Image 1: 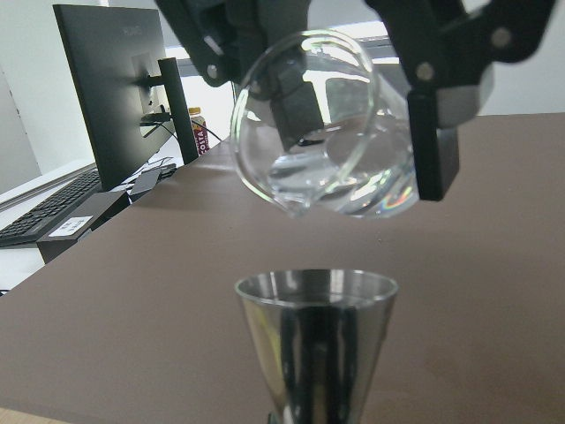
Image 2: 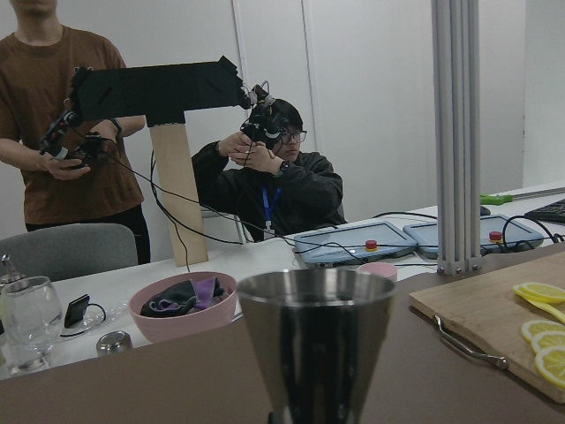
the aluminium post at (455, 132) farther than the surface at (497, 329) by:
14.1 cm.
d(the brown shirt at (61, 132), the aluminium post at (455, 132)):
100.6 cm.
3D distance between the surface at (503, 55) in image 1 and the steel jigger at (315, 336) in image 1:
9.8 cm.
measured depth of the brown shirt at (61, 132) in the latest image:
112.2 cm.
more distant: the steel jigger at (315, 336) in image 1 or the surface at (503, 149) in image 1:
The surface at (503, 149) in image 1.
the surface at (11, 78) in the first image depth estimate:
185.6 cm.
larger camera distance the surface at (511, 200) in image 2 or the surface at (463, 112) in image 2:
The surface at (511, 200) in image 2.
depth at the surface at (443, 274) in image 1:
47.0 cm.
